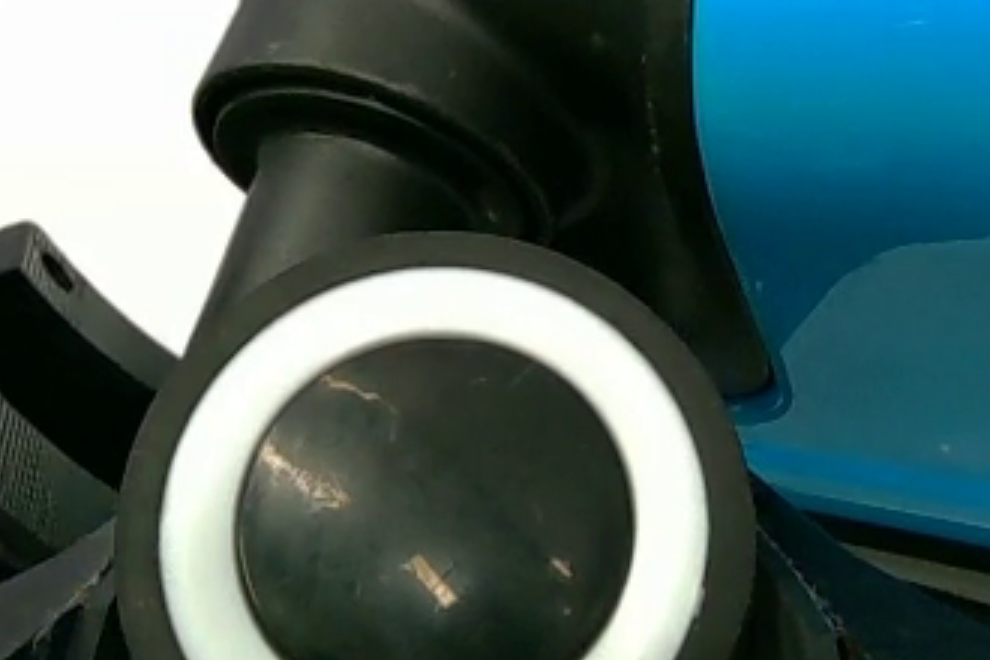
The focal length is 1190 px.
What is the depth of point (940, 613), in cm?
10.7
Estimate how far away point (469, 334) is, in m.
0.11
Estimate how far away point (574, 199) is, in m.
0.14
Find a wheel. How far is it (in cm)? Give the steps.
Pixel: (433, 535)
Edge pixels: (118, 550), (751, 550)
Apparent size = 751 - 118 = 633 px
True size ~ 5.4 cm
Distance from the camera = focal length * true size / apparent size = 1190 * 5.4 / 633 = 10.2 cm
